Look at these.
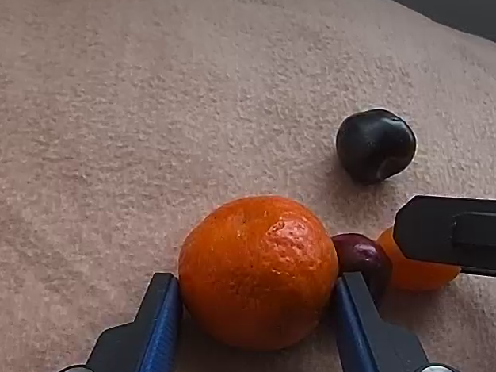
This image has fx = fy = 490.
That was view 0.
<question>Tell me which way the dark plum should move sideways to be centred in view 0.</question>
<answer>left</answer>
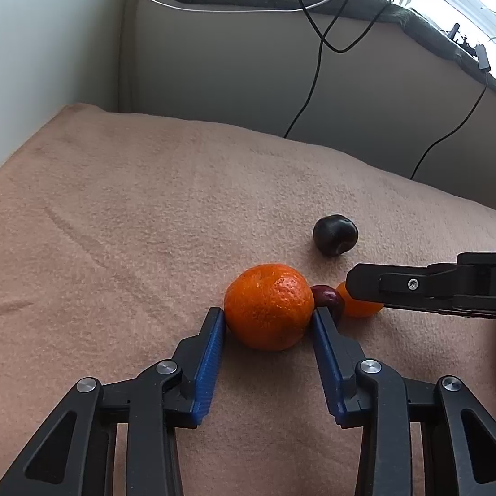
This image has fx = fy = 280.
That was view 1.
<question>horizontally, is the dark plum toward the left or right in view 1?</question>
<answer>right</answer>
